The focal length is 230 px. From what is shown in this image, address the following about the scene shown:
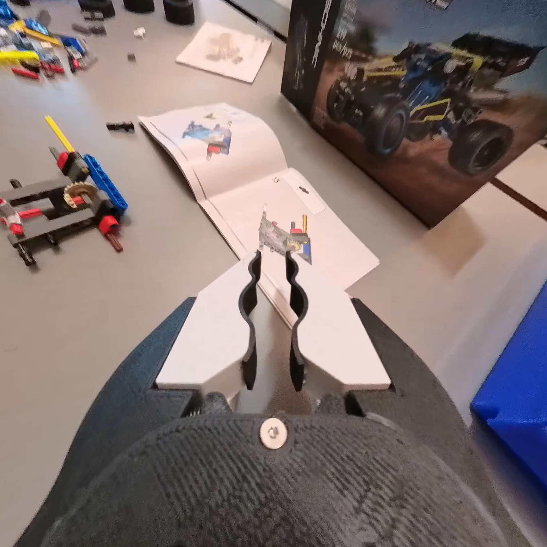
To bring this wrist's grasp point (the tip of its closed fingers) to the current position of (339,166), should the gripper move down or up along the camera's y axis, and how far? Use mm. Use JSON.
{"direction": "up", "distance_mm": 106}

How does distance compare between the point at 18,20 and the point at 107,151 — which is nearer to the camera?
the point at 107,151

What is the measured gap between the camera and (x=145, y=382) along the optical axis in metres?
0.063

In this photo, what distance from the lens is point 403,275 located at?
0.203 meters

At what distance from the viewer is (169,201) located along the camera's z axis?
0.658ft

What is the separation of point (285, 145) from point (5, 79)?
29.8 centimetres

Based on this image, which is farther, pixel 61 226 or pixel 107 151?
pixel 107 151

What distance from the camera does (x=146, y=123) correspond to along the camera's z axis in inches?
9.01

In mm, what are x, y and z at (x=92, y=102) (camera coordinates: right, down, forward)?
(-192, -182, 244)

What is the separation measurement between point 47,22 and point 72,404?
1.521ft

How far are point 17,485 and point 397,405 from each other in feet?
0.579

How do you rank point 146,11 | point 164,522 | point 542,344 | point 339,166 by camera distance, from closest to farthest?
1. point 164,522
2. point 542,344
3. point 339,166
4. point 146,11

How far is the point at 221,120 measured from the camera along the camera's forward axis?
23.7 centimetres

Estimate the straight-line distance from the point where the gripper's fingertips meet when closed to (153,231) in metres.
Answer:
0.103

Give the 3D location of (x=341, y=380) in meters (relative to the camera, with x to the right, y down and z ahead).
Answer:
(0.019, 0.030, 0.064)

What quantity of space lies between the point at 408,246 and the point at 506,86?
0.121m

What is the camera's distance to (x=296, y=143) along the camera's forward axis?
266 millimetres

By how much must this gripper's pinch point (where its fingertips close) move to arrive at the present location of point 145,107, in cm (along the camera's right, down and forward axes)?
(-14.1, -16.8, 10.1)

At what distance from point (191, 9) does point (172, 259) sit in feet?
1.405

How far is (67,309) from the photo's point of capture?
149 millimetres

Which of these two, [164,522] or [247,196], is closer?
[164,522]

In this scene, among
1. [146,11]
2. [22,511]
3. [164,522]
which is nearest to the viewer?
[164,522]

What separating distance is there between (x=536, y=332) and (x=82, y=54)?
21.00 inches

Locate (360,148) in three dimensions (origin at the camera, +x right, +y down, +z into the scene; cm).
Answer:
(9.4, -13.4, 24.6)

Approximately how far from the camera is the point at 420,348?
174 mm

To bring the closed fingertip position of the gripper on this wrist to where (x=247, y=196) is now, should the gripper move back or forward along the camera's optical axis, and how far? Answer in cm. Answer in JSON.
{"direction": "forward", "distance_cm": 5.9}

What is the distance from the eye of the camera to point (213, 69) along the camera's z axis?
1.009 ft
